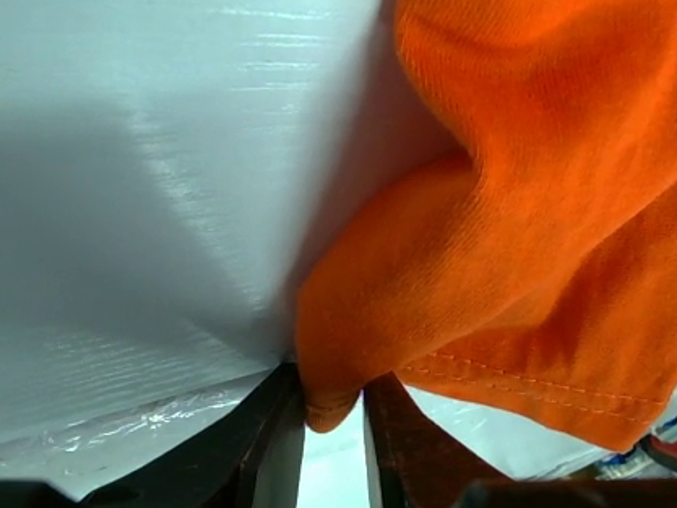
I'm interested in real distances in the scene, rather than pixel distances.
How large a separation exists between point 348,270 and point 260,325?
0.086 ft

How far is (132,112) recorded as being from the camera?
70mm

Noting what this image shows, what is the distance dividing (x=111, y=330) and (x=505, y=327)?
0.274 ft

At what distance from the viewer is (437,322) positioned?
11.1cm

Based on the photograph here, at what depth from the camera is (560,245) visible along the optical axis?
104 millimetres

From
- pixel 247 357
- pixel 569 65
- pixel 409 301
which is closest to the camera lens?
pixel 569 65

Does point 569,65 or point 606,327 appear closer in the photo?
point 569,65

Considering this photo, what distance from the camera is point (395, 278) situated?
104 millimetres

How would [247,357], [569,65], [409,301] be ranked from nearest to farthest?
[569,65], [409,301], [247,357]

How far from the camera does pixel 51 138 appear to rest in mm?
68

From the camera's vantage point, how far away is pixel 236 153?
0.082 metres

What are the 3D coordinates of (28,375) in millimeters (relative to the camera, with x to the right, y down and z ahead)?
(-51, 20, 103)

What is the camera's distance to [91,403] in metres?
0.121

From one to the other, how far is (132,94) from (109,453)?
0.340 feet

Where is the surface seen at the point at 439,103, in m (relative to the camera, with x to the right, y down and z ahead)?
(0.013, -0.019, 0.084)

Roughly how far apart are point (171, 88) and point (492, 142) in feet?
0.140

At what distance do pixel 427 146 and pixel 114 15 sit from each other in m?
0.052

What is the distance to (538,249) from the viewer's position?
102mm

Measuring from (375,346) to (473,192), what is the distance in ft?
0.127

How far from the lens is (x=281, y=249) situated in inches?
4.14

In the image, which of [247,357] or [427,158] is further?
[247,357]

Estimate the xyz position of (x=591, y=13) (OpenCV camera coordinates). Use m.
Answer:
(0.032, -0.031, 0.082)

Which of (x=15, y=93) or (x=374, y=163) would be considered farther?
(x=374, y=163)
